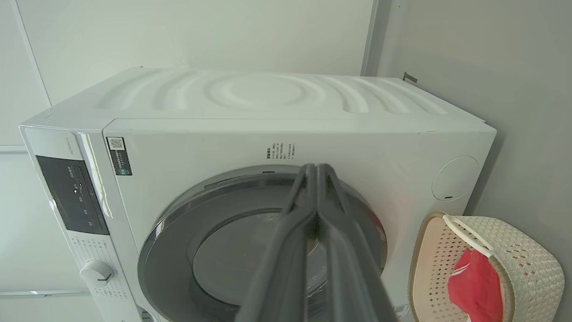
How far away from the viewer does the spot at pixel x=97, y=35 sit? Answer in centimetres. Approx. 87.9 centimetres
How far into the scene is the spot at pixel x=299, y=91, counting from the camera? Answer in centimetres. Approx. 62.5 centimetres
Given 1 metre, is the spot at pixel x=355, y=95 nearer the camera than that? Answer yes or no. Yes
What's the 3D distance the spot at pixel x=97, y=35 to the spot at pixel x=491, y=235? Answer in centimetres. Approx. 115.7 centimetres
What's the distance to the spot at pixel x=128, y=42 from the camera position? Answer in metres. Approx. 0.895 metres
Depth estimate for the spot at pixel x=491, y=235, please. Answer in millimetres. Approx. 419 millimetres
